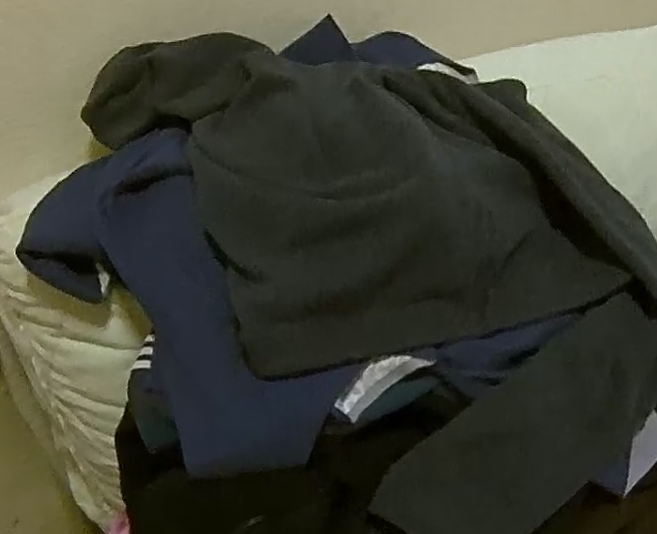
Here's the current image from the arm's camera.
Question: So how much further back is point (x=176, y=200) than point (x=375, y=502), then?
Answer: about 11.5 centimeters

Question: So how much further back is point (x=182, y=18) than point (x=561, y=164), then?
Answer: about 23.9 centimeters

Question: So how much further back is point (x=21, y=50) than point (x=224, y=306), then?
Answer: about 21.7 centimeters

Question: For this image, determine the depth of point (x=488, y=310).
Answer: about 55.4 centimeters

